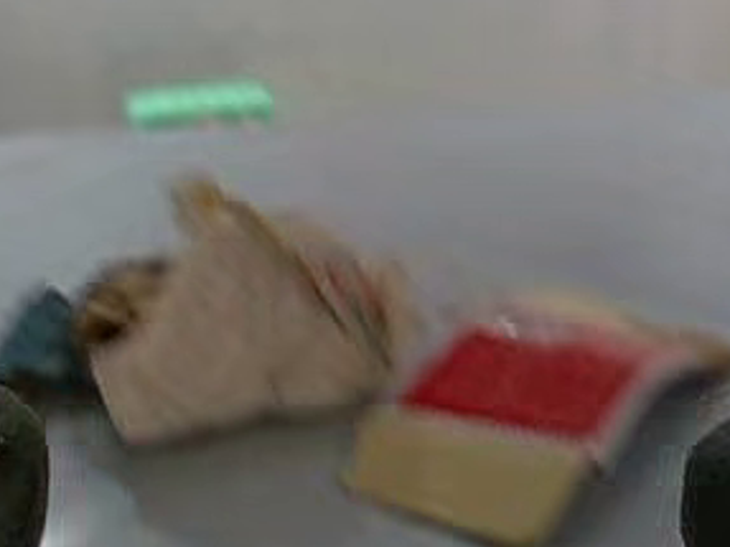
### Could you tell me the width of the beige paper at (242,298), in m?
Close to 0.120 m.

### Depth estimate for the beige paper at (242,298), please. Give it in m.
That's 0.361 m.

